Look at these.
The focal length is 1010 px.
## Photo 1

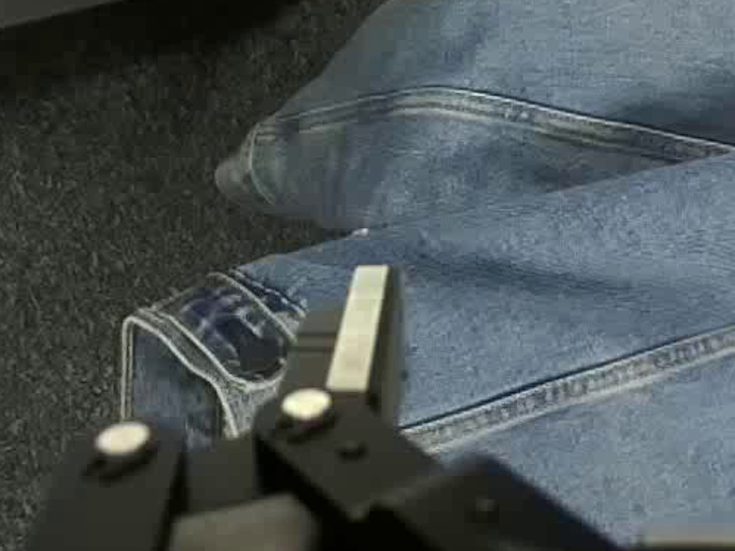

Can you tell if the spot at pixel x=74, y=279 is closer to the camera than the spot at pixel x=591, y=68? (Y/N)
N
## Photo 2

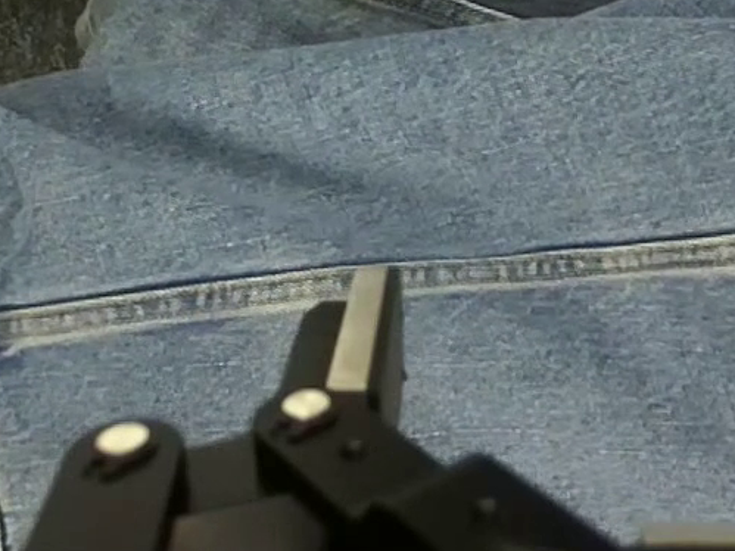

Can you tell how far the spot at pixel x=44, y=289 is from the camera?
Maybe 0.377 m.
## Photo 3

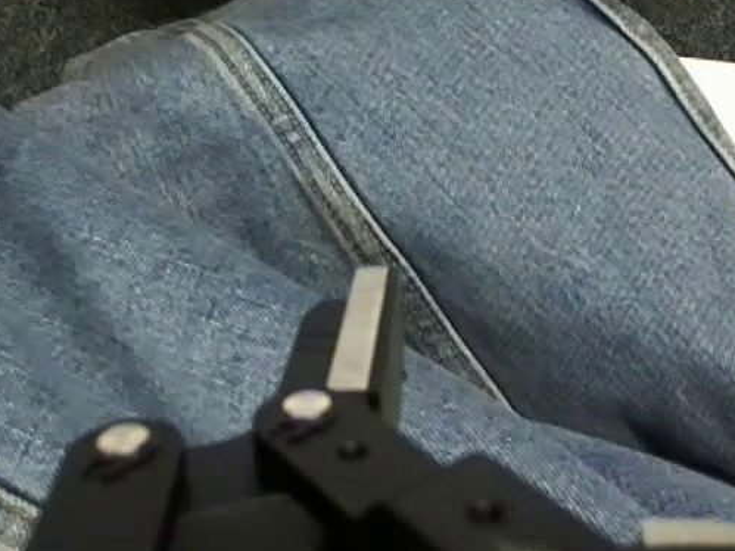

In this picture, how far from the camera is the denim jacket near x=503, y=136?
About 0.308 m.
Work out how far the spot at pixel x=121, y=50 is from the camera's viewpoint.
Roughly 0.356 m.
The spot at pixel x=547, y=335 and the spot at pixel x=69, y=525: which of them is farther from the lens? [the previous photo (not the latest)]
The spot at pixel x=547, y=335, by depth.
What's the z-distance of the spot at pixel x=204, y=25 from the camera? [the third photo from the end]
The camera is 1.193 m from the spot at pixel x=204, y=25.
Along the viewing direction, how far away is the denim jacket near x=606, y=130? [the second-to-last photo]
Around 0.329 m.
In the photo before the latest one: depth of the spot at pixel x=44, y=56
It's roughly 1.182 m from the lens.
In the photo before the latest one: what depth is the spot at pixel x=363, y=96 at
Somewhere near 0.351 m.
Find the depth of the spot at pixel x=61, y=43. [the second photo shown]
Around 1.177 m.
